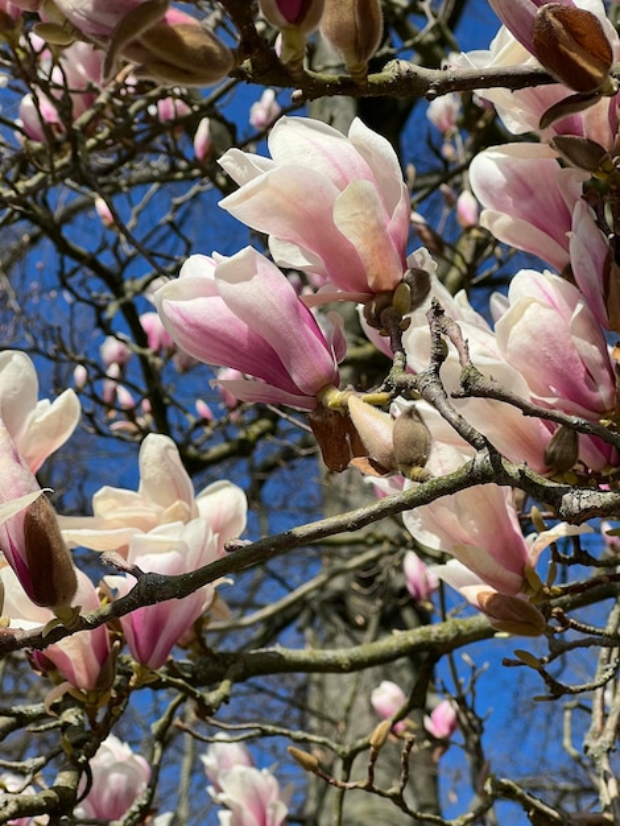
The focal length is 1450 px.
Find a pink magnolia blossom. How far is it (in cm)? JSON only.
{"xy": [490, 363], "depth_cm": 56.8}
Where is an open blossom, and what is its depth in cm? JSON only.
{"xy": [326, 203], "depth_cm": 52.9}
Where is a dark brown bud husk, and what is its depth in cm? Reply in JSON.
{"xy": [48, 557], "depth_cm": 51.8}
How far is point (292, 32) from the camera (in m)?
0.469
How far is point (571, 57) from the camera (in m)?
0.495
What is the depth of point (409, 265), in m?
0.563
